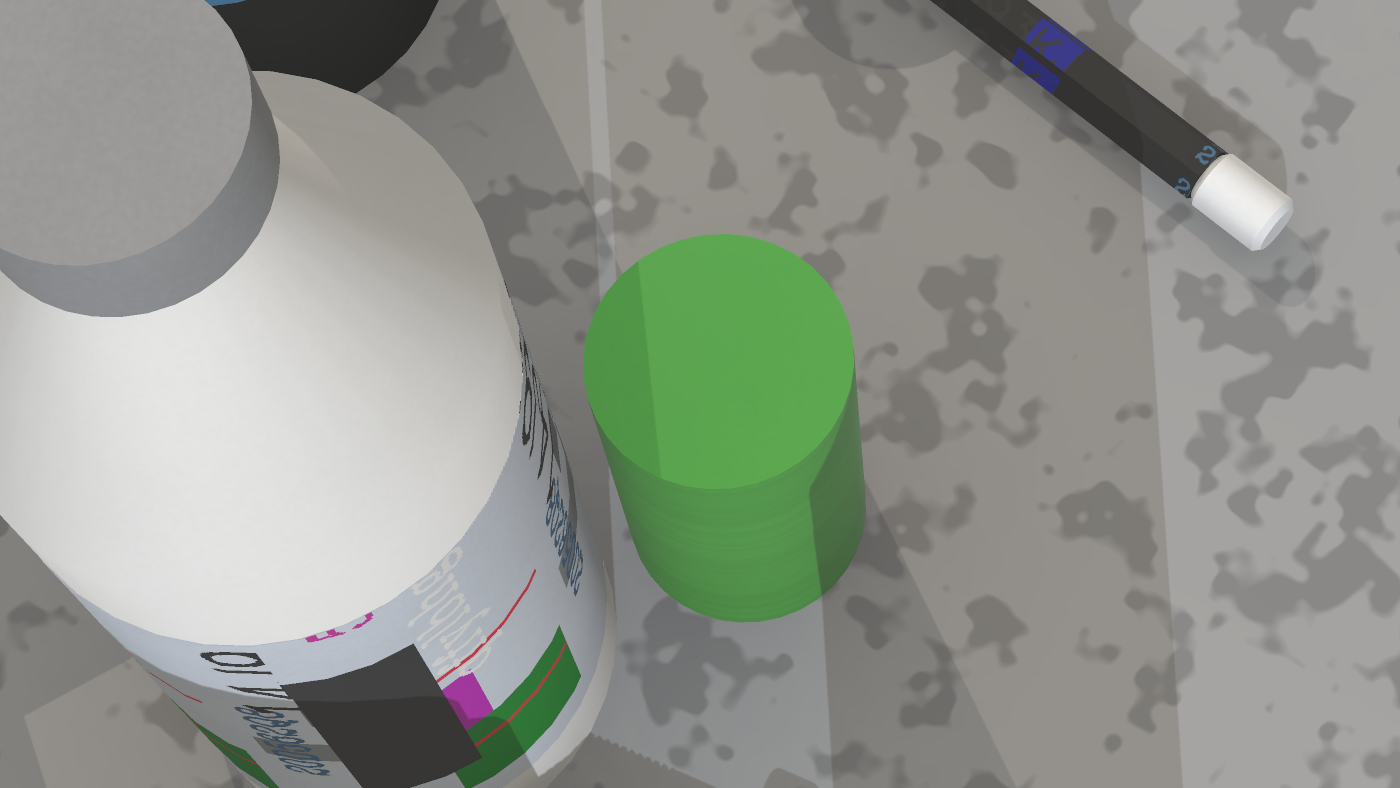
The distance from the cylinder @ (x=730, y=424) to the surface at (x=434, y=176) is 75 mm.
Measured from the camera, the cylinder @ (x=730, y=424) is 404 mm away.
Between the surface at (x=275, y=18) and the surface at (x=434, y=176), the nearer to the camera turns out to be the surface at (x=434, y=176).
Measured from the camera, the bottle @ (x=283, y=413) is 319 mm away.
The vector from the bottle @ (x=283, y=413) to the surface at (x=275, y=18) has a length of 156 mm.
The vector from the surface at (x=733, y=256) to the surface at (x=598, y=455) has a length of 67 mm.
